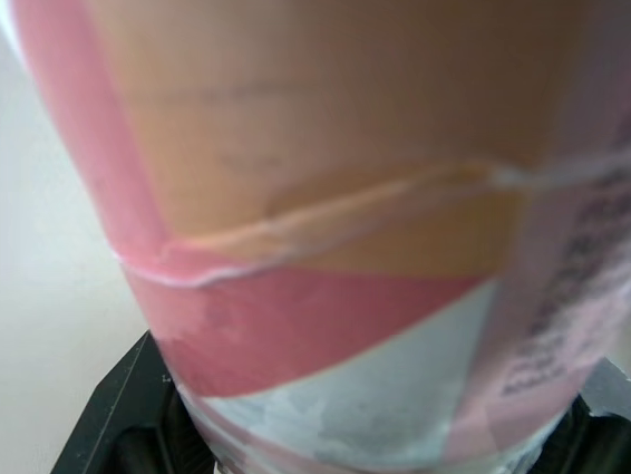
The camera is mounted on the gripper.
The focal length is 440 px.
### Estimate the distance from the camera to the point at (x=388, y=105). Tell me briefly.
1.8 inches or so.

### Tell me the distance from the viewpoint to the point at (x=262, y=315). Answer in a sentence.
The camera is 2.1 inches from the point at (x=262, y=315).

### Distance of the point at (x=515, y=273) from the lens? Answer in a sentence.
It's about 2.1 inches away.

